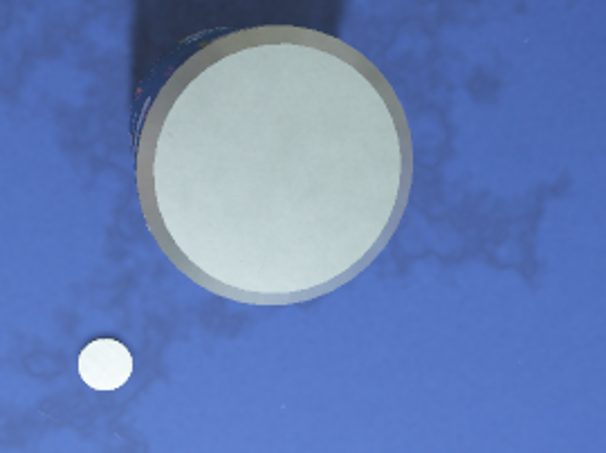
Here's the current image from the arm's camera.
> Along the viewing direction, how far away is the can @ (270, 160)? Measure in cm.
26.1 centimeters or so.
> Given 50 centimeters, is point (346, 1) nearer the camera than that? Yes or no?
yes
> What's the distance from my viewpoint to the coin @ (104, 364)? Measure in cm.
It's roughly 38.5 centimeters from the lens.
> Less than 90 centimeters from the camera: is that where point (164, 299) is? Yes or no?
yes
